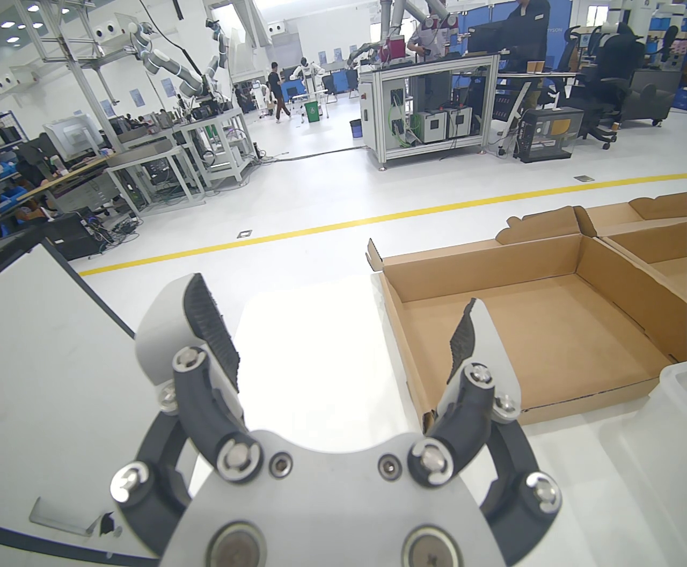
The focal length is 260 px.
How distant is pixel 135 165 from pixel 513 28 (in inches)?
178.60

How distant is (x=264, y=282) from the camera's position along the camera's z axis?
1.72 metres

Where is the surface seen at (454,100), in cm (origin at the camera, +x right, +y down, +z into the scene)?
(144.9, -225.9, 298.7)

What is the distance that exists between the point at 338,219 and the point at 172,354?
2.20 meters

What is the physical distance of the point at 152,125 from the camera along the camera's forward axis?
329.9cm

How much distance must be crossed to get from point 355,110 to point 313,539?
656.3 cm

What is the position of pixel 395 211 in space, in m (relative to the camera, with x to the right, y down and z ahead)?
(0.509, -0.634, 2.139)

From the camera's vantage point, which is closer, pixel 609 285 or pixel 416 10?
pixel 609 285

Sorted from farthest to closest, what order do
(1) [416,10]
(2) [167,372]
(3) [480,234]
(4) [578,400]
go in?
(1) [416,10] > (3) [480,234] > (4) [578,400] > (2) [167,372]

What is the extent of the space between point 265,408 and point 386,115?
3.07 metres

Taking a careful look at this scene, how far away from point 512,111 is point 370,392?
132.70 inches

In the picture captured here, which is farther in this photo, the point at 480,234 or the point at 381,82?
the point at 381,82

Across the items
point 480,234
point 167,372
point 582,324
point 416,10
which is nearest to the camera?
point 167,372

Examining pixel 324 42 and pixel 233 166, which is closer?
pixel 233 166

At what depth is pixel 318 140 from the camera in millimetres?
4439

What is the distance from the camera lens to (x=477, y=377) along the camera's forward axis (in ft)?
0.26

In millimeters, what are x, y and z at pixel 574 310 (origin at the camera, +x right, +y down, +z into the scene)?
(332, 32, 339)

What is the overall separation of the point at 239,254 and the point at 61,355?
172.1 centimetres

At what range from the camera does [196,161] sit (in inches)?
127.79

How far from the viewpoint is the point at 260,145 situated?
4.82 meters

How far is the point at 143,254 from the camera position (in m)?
2.38

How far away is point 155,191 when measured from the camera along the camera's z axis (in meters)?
3.61

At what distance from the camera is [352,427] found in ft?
0.95
